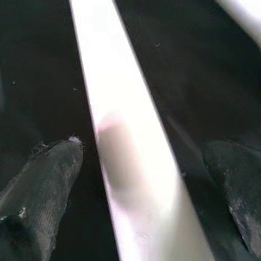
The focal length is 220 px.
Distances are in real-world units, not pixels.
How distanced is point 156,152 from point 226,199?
3.7 centimetres

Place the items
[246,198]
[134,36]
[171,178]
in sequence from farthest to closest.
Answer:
[134,36], [171,178], [246,198]

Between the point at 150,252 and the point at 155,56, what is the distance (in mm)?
107

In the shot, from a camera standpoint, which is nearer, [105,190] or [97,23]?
[105,190]

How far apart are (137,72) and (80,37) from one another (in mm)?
49

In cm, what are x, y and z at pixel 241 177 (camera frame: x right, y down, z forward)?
(3.7, 1.5, 7.4)

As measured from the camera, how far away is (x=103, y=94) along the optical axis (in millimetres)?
125

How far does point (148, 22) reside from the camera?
14.8 cm

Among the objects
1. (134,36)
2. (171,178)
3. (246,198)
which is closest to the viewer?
(246,198)

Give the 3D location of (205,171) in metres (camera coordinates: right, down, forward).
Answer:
(0.036, 0.019, 0.107)

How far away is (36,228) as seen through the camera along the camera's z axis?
59 millimetres

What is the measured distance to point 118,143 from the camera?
112mm

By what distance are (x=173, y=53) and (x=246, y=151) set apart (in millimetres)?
84

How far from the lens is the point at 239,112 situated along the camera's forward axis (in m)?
0.117

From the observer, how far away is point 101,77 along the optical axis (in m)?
0.130

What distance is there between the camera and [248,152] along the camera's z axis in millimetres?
74

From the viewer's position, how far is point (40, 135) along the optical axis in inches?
4.87

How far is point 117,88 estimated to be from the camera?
12.6cm

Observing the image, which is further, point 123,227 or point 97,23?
point 97,23

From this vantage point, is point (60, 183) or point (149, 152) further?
point (149, 152)

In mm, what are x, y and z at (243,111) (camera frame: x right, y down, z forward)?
(59, -10, 117)

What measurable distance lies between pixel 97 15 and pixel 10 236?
14.1 centimetres

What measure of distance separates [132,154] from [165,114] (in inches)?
1.20
